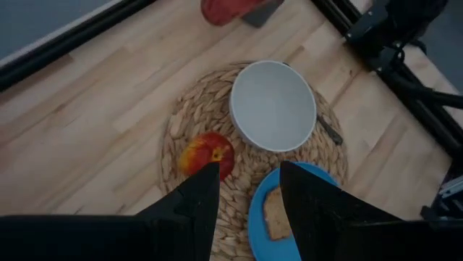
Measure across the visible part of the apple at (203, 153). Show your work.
True size ~ 7.1 cm
Endpoints: (183, 151), (234, 158)
Size in the image = sqrt((234 - 183)**2 + (158 - 151)**2) = 51 px
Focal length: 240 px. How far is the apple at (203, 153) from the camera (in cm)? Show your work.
Distance = focal length * true size / size in the image = 240 * 7.1 / 51 = 33.4 cm
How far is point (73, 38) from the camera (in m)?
0.37
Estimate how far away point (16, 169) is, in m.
0.32
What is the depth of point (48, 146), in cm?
33.8
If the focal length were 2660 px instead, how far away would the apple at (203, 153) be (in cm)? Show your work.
Distance = focal length * true size / size in the image = 2660 * 7.1 / 51 = 370.3 cm
